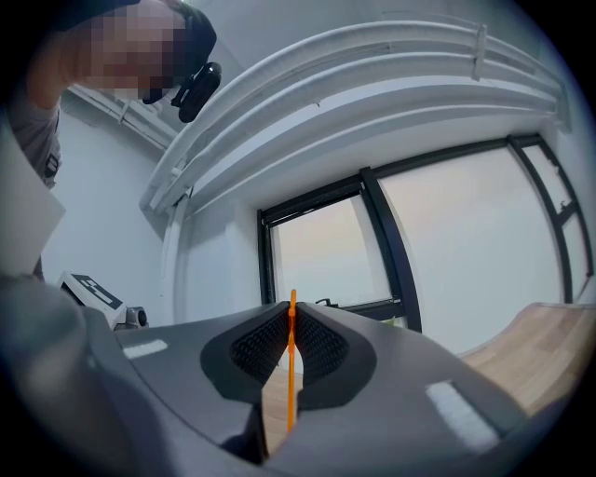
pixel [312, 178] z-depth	90.6 cm
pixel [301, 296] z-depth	88.8 cm
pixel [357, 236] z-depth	83.4 cm
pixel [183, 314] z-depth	96.4 cm
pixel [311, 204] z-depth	98.1 cm
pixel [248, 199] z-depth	102.5 cm
